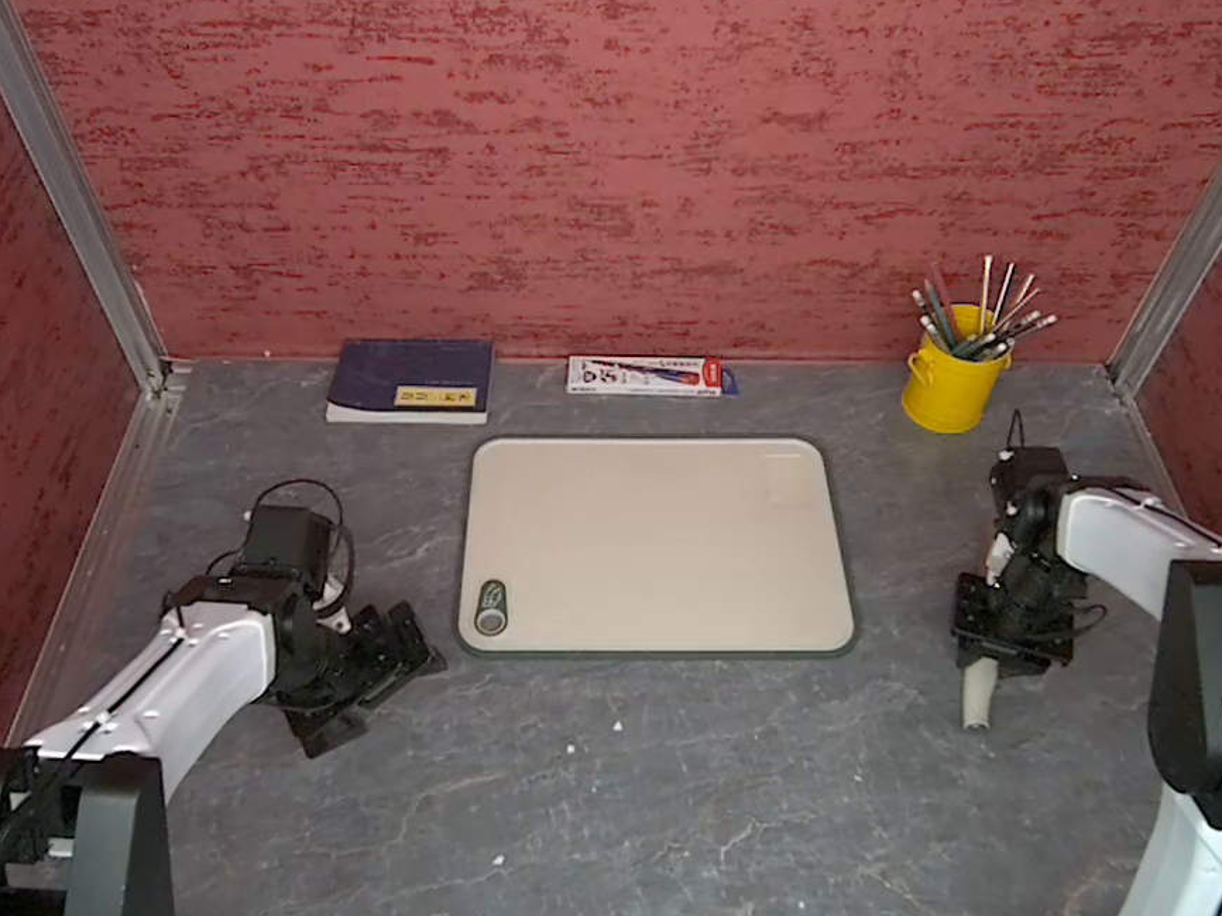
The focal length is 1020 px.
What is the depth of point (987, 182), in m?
1.075
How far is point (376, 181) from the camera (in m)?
1.072
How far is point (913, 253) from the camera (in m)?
1.146
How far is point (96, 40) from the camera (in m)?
0.957
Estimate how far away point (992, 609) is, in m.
0.883
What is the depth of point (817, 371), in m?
1.231
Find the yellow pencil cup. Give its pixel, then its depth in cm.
(948, 390), 114.1 cm
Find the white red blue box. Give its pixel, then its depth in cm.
(614, 374), 120.2 cm
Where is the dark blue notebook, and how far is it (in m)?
(373, 380), 1.209 m
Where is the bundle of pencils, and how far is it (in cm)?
(1008, 306), 110.6 cm
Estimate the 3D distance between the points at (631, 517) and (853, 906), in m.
0.428
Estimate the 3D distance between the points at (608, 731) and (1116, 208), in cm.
77.3
